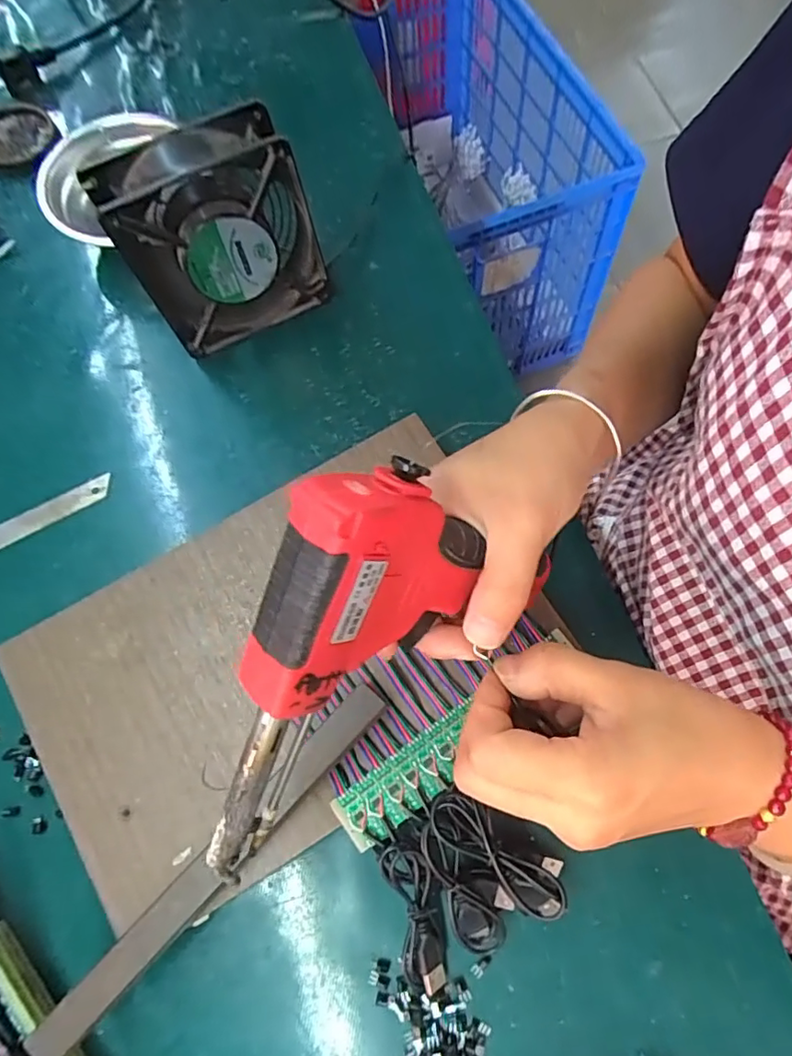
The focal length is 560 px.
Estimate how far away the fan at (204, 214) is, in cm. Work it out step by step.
Edges: (170, 130), (260, 330)
Physical size ≈ 15.1 cm
Size in the image = √((260 - 170)² + (330 - 130)²) = 219 px
Distance from the camera = focal length · physical size / size in the image = 560 · 15.1 / 219 = 38.6 cm
